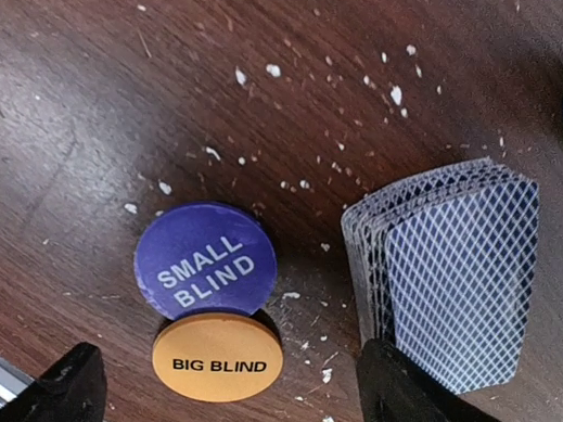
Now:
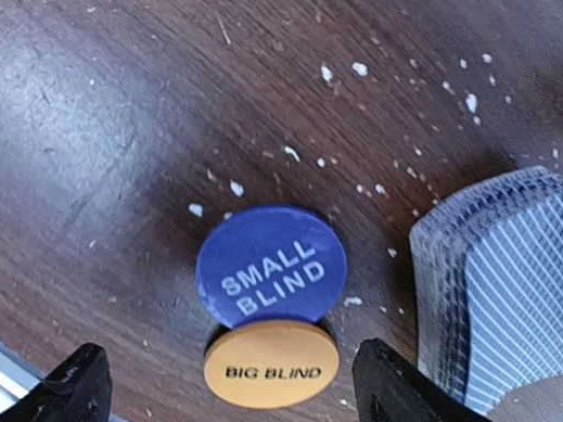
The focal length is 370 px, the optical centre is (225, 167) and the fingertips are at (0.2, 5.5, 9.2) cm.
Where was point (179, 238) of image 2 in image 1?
[118, 234]
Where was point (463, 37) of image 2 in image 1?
[383, 32]
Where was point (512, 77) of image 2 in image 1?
[442, 67]
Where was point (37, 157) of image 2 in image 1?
out of view
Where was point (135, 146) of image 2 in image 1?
[75, 153]
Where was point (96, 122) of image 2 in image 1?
[42, 132]
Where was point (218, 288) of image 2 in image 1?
[155, 281]
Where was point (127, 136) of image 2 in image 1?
[68, 143]
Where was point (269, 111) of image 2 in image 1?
[189, 115]
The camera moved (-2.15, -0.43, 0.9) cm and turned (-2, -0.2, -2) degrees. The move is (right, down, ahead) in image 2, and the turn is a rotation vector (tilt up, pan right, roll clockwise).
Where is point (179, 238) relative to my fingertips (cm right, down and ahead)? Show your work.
Same point in image 1: (118, 234)
Lens distortion: small
Corrected for the turn = (118, 234) rotated by (2, 0.2, 2) degrees = (118, 217)
Shift in x = 118 - 179 = -61 px
Pixels from centre = 118 - 225 = -107 px
Depth = (focal length * move right - pixels from centre * move ahead) / shift = (370 * (-2.15) - (-107) * 0.9) / (-61) = (-795.5 - (-96.3)) / (-61) = -699.2 / (-61) = 11.5 cm
Right of the camera = (x - centre x) * depth / focal length = (179 - 225) * 11.5 / 370 = -1.4 cm
Down from the camera = (y - centre y) * depth / focal length = (238 - 167) * 11.5 / 370 = 2.2 cm
Offset = (right, down, depth) - fingertips = (-1.4, 2.2, 11.5) - (0.2, 5.5, 9.2) = (-1.6, -3.3, 2.3) cm
Between the fingers? no
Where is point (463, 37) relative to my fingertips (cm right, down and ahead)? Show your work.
Same point in image 1: (383, 32)
Lens distortion: too large to triangulate
Depth ≈ 9.1 cm
Right of the camera ≈ 7.2 cm
Down from the camera ≈ -3.9 cm
Offset = (right, down, depth) - fingertips = (7.2, -3.9, 9.1) - (0.2, 5.5, 9.2) = (7.0, -9.4, -0.1) cm
Between the fingers? no
